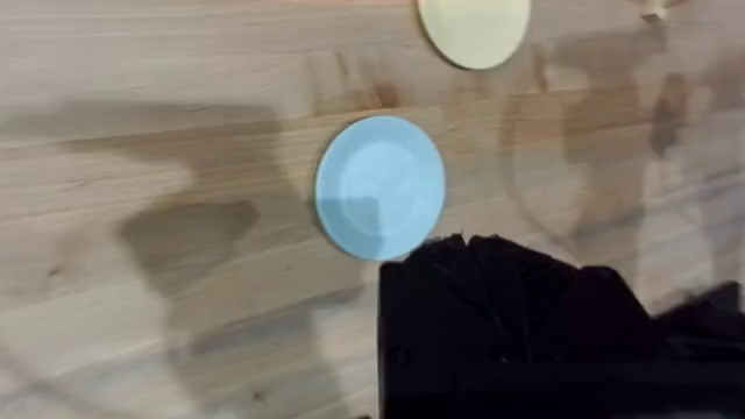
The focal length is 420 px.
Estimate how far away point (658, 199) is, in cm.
50.5
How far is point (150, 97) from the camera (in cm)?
27.1
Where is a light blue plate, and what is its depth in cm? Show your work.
Position in the image: (381, 169)
Endpoints: (331, 238), (429, 140)
Apparent size = √((429 − 331)² + (238 − 140)²) = 139 px
Real size ≈ 11.5 cm
Depth = focal length × real size ÷ apparent size = 420 × 11.5 ÷ 139 = 34.7 cm
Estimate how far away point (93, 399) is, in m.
0.274
